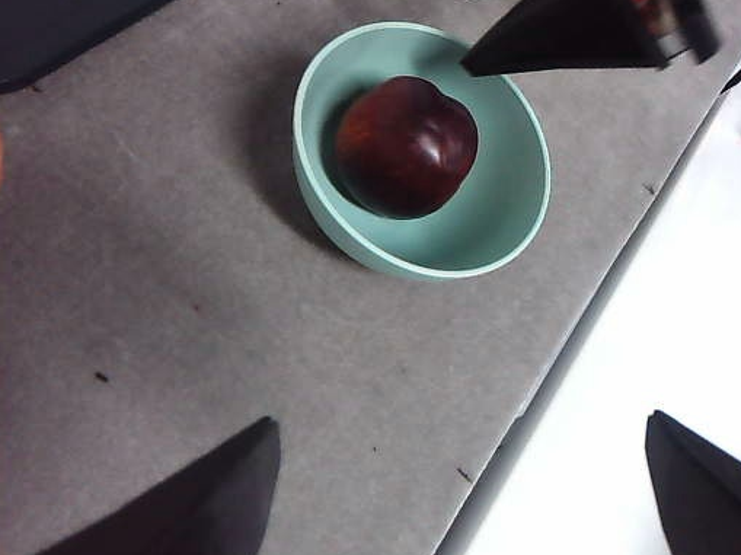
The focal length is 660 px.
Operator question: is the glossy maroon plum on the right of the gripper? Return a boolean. False
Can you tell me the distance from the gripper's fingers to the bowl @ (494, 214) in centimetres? 20.7
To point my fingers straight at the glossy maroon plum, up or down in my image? up
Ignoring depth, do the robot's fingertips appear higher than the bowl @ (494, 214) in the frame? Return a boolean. False
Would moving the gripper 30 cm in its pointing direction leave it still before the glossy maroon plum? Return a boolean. False
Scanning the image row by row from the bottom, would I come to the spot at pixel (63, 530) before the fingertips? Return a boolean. True
